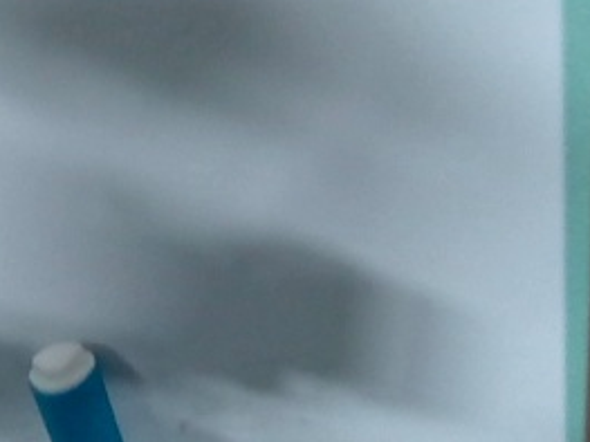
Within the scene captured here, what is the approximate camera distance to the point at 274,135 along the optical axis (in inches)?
7.30

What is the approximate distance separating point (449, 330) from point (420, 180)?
3.7cm

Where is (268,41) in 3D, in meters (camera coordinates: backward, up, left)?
(-0.178, 0.037, 0.006)

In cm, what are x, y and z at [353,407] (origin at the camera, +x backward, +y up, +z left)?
(-21.2, -4.4, -1.3)

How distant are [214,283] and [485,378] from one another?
0.068 meters

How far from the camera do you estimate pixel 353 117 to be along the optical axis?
186mm

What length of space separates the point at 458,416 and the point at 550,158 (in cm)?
6.5

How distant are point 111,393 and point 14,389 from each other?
2.3cm

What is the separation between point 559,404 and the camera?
218 mm

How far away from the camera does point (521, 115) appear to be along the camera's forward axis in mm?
190

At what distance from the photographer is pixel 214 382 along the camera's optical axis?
20.6 centimetres

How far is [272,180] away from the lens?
0.189m

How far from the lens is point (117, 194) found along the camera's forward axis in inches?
7.33

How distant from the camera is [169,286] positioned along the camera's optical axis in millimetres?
195

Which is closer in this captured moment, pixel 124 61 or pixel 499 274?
pixel 124 61

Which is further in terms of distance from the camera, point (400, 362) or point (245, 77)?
point (400, 362)

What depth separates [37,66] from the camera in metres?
0.174

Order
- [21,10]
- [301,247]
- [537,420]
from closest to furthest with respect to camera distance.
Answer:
[21,10]
[301,247]
[537,420]

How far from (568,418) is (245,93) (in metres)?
0.111

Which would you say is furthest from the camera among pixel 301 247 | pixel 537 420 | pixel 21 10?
pixel 537 420

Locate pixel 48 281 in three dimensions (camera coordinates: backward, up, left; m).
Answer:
(-0.192, -0.014, 0.056)

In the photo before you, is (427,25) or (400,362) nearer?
(427,25)

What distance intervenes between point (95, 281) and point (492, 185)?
0.090m
